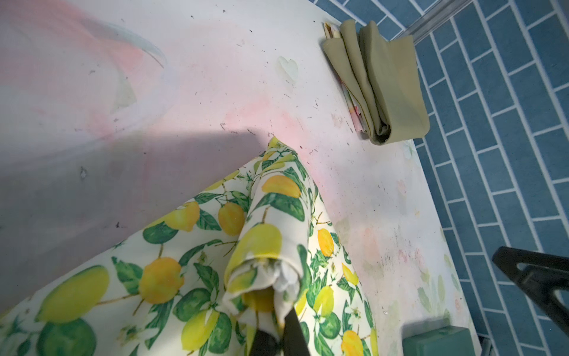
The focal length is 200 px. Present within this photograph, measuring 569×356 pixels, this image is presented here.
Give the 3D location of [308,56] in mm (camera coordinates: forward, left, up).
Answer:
(305, -48, 194)

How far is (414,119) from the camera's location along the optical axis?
37.9 centimetres

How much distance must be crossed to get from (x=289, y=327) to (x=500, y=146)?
2.034ft

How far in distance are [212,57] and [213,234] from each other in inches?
6.70

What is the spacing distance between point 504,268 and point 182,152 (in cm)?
28.2

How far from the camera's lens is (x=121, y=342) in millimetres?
92

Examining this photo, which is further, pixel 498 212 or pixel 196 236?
pixel 498 212

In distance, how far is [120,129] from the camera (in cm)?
14.0

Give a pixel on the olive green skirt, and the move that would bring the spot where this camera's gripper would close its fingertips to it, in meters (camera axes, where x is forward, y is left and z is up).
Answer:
(387,80), offset (0.248, -0.190, 0.230)

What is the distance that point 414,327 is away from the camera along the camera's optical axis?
31.6 cm

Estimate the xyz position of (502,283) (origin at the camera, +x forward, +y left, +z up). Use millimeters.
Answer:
(456, -518, -193)

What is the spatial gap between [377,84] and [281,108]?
0.179m

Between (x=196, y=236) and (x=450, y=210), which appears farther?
(x=450, y=210)

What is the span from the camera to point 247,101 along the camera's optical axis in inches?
8.44

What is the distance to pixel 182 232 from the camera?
12.2 cm

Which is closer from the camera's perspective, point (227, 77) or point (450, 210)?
point (227, 77)

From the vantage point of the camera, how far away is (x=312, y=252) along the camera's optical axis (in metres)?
0.150

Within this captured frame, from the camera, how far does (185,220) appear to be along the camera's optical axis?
12.7 cm
